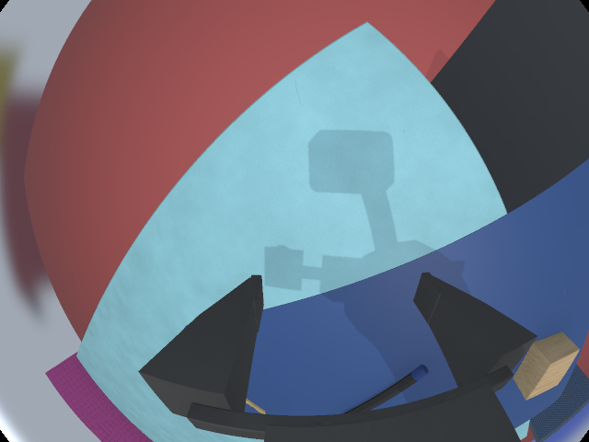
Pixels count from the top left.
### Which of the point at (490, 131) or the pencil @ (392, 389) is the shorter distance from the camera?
the pencil @ (392, 389)

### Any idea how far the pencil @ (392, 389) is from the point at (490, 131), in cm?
61.0 cm

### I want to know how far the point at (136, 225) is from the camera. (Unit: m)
1.137 m

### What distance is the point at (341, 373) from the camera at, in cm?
15.3 cm

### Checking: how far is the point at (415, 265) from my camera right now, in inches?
4.9 in

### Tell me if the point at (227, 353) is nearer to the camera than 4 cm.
no

